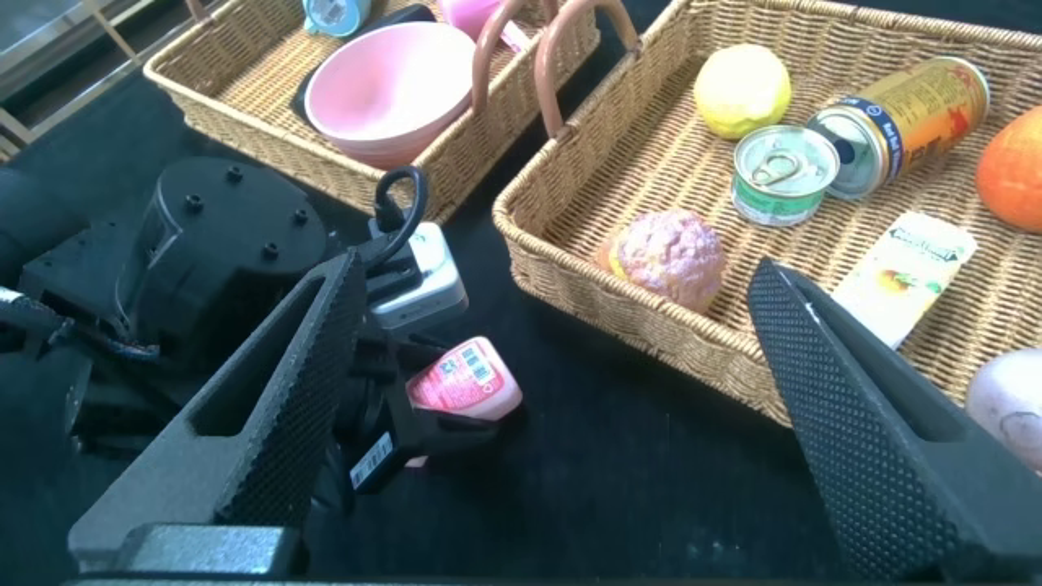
How wide is the tin can at (896,124) where the fingers would close on it? Answer in inches. Tell me briefly.
About 2.4 inches, judging by the image.
Find the depth of the tin can at (896,124). Answer in inches. Tell me briefly.
Approximately 12.9 inches.
The tin can at (896,124) and the green lemon-shaped fruit at (743,88): distance? Answer in inches. Answer in a sentence.
It comes to 4.0 inches.
what length is the tin can at (896,124)
Answer in inches. Tell me briefly.
around 4.0 inches
